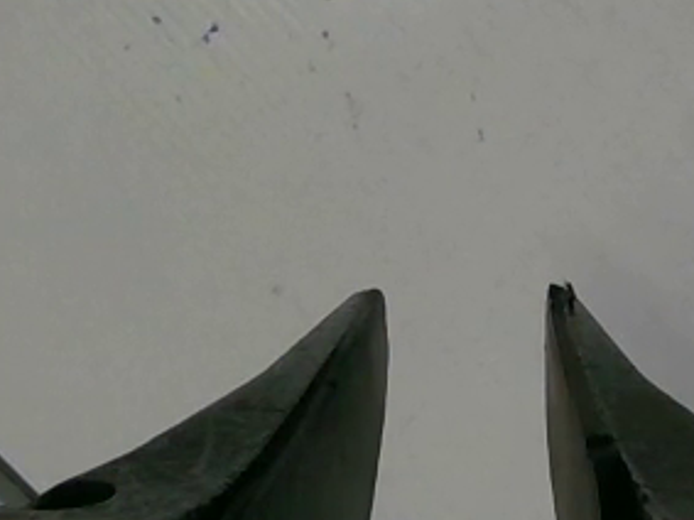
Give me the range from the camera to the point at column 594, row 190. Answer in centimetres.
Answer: It's roughly 23.4 cm from the lens.
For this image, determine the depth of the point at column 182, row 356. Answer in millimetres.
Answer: Maybe 310 mm.
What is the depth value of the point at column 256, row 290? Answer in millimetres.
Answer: About 288 mm.
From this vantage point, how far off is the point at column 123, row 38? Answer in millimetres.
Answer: I'd estimate 271 mm.
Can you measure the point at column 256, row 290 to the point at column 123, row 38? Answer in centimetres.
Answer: About 7.9 cm, straight-line.
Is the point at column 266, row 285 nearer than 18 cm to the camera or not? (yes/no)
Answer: no
